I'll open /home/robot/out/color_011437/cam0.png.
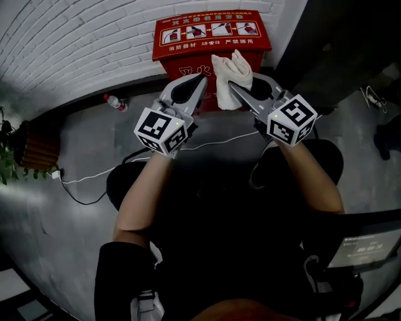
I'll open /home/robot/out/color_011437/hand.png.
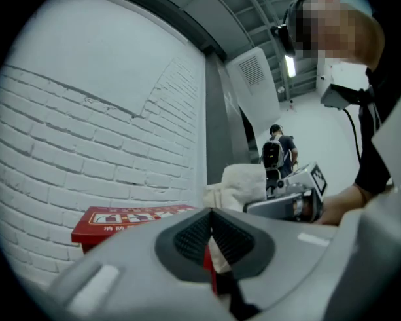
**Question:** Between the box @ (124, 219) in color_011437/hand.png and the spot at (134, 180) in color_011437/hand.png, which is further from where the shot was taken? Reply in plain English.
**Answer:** The spot at (134, 180) in color_011437/hand.png is deeper.

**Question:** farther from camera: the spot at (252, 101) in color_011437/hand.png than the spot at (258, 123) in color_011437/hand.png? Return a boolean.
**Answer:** false

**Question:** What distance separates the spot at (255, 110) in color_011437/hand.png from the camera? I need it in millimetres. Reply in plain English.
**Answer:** Around 3117mm.

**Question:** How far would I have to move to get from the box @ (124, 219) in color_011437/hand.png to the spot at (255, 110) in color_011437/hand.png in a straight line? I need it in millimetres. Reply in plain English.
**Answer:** About 4182mm, straight-line.

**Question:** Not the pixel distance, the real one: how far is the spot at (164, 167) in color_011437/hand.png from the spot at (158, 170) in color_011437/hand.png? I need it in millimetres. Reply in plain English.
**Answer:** 36mm or so.

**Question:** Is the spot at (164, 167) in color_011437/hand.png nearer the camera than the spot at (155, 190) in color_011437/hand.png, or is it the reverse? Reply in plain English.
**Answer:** Pretty sure it's the spot at (155, 190) in color_011437/hand.png.

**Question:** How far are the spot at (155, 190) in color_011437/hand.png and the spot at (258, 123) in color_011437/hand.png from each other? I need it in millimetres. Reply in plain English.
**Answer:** Best guess: 4443mm.

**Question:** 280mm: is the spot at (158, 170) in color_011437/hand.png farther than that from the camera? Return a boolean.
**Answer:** true

